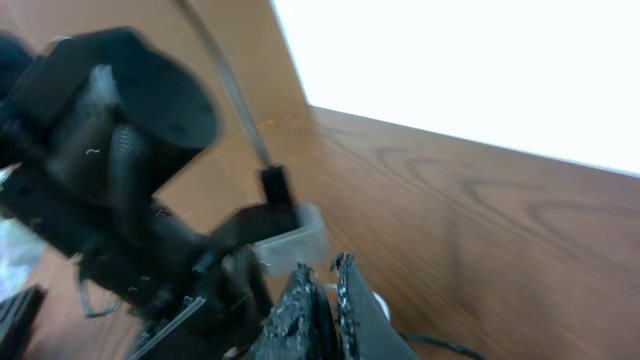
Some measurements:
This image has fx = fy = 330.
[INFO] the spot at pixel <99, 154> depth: 13.7 cm
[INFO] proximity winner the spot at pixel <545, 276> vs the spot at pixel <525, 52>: The spot at pixel <545, 276>
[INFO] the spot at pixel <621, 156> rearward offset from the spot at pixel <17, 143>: 21.2 cm
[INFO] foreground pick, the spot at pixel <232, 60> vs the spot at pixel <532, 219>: The spot at pixel <532, 219>
